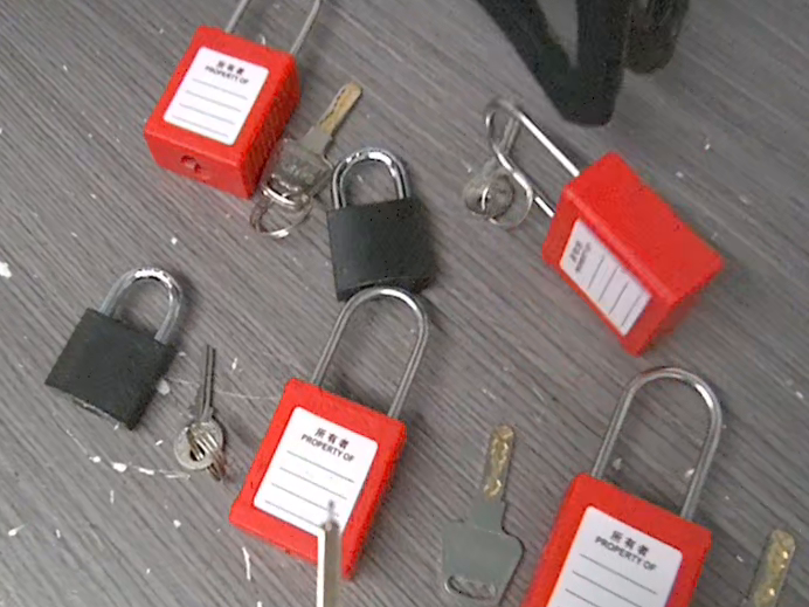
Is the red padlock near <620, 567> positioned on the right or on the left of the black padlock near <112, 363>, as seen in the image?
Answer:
right
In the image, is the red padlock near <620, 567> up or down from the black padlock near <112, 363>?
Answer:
down
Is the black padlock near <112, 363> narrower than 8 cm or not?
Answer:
Yes
